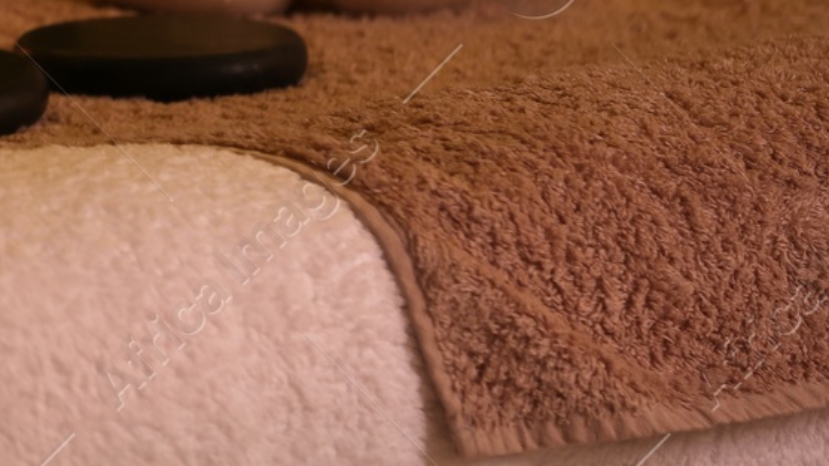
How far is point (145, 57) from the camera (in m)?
2.247
